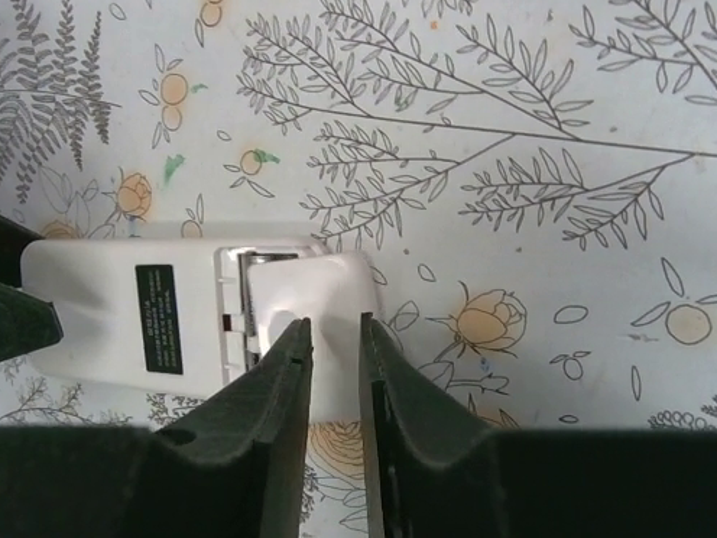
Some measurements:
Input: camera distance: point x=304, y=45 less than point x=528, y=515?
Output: No
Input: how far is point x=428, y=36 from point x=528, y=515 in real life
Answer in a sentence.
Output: Point x=528, y=515 and point x=428, y=36 are 5.6 inches apart.
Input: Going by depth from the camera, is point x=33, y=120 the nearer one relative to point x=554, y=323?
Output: No
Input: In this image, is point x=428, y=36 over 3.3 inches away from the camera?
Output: Yes
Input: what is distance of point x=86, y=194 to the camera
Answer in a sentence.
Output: Point x=86, y=194 appears at a camera distance of 8.9 inches.
